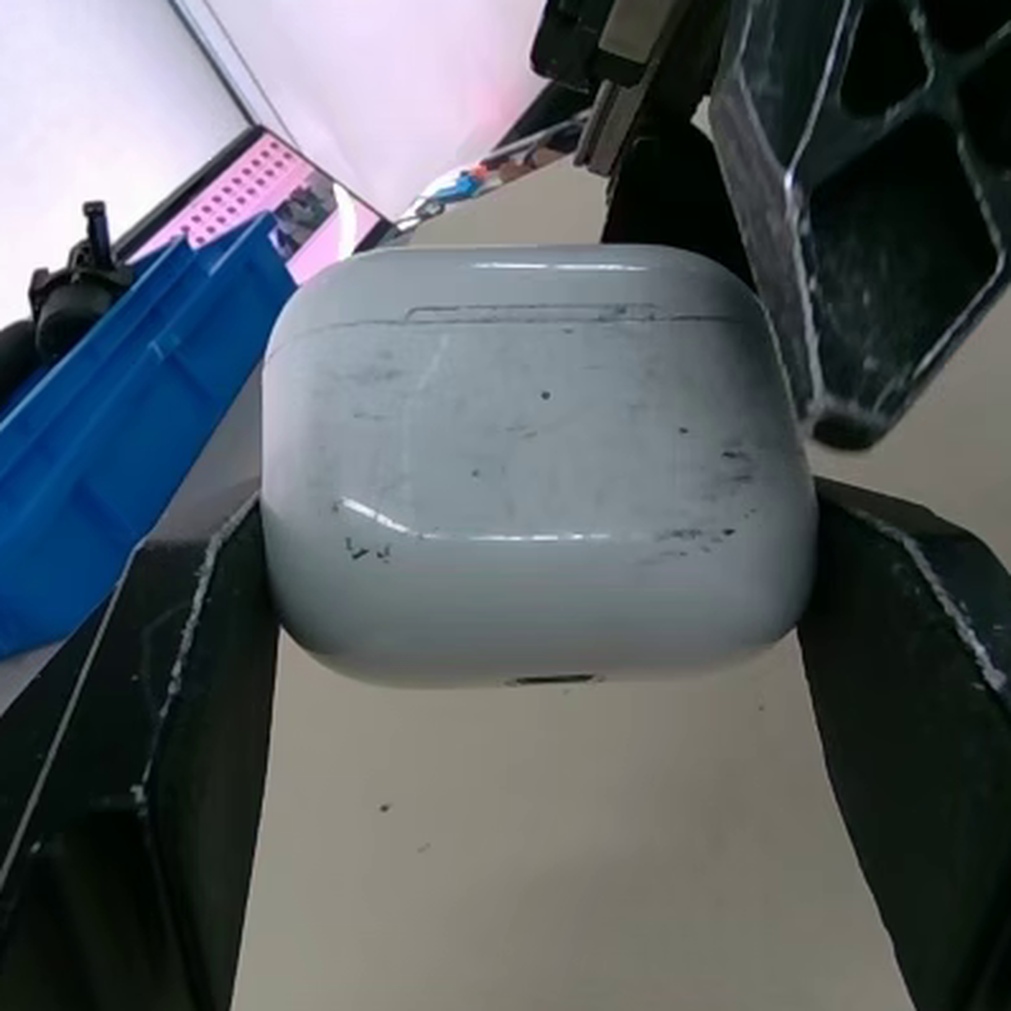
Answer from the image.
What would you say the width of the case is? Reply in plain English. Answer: Best guess: 1.9 in.
